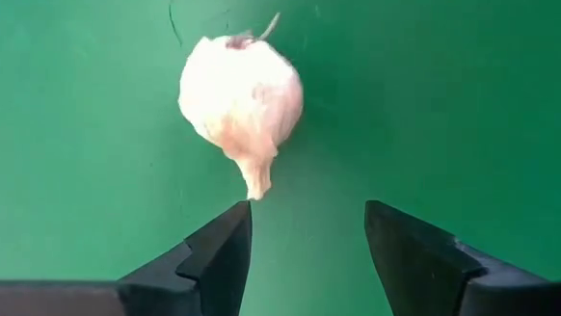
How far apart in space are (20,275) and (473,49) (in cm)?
26.7

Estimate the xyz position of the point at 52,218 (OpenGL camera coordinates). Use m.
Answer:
(-0.121, -0.032, -0.163)

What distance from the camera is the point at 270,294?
18.6 centimetres

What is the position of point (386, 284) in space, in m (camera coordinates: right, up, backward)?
(0.031, -0.037, -0.089)

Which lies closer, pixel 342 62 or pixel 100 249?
pixel 342 62

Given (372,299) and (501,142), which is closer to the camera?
(501,142)

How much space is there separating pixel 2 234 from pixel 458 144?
247mm

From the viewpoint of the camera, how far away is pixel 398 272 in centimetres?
8.1

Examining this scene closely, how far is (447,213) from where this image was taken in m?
0.177

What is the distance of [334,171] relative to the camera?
165mm

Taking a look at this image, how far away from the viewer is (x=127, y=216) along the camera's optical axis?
0.542 ft

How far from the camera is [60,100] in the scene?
0.479 feet

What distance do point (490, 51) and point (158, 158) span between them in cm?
17.1

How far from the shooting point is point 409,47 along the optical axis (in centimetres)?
14.9

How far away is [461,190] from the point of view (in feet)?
0.567

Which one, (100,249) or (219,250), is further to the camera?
(100,249)

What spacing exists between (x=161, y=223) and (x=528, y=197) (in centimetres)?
20.7
